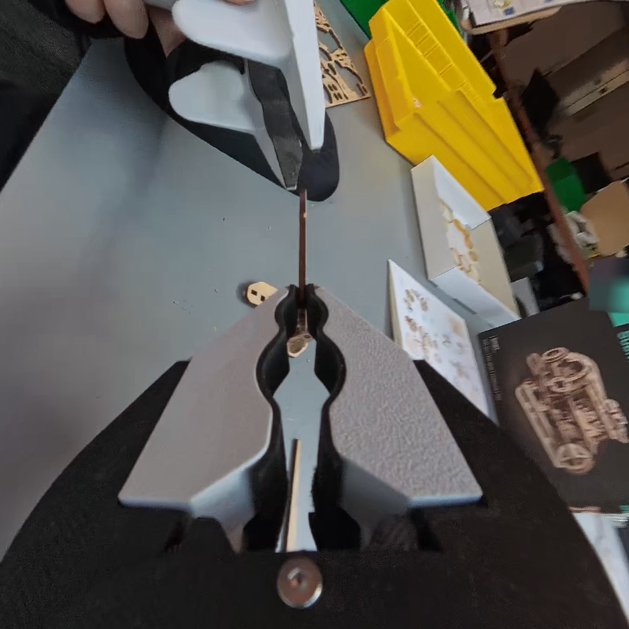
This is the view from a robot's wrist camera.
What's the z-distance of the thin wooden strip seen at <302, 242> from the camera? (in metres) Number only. 0.16
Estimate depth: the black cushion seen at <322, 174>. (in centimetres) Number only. 31
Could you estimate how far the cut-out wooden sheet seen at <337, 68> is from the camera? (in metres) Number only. 0.47
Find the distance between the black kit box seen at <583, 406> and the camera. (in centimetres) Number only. 36
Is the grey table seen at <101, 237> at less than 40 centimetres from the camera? Yep.
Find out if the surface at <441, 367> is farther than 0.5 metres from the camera Nope.
